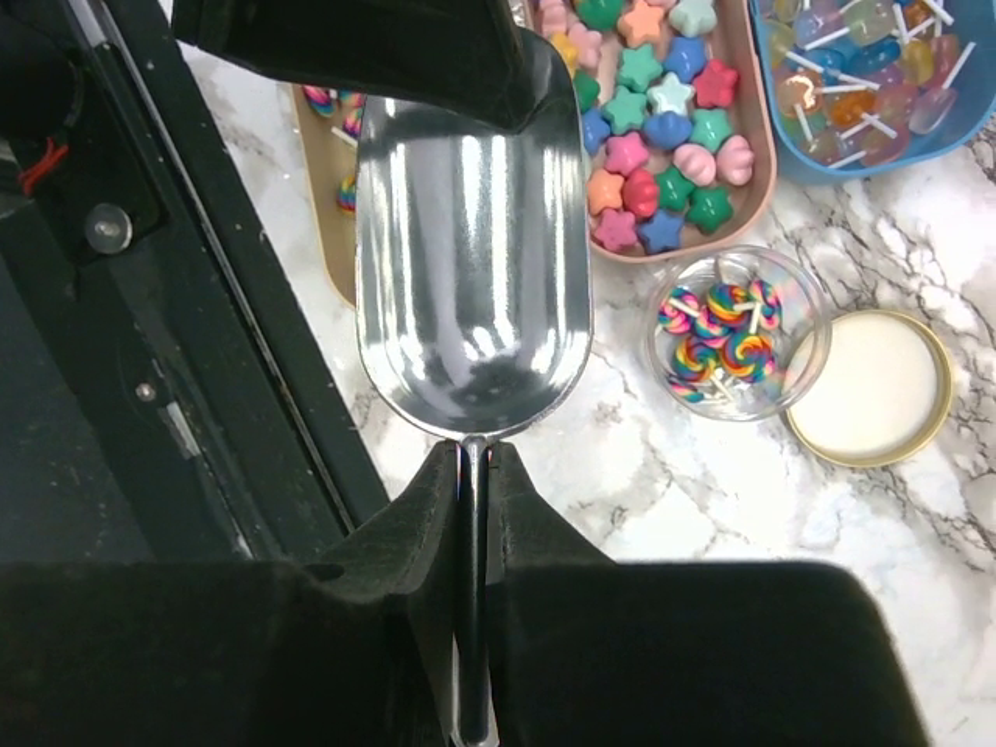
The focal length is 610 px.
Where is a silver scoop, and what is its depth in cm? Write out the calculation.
Pixel: (472, 218)
Edge pixels: (380, 392), (573, 384)
Size in the image = sqrt((573 - 380)^2 + (392 - 384)^2) = 193 px
Actual size ≈ 4.6 cm
Depth = focal length * actual size / size in the image = 610 * 4.6 / 193 = 14.5 cm
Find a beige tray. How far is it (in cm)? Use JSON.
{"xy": [330, 159], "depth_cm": 33.8}
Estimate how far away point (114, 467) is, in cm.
39.0
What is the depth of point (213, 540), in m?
0.388
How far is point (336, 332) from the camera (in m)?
0.365
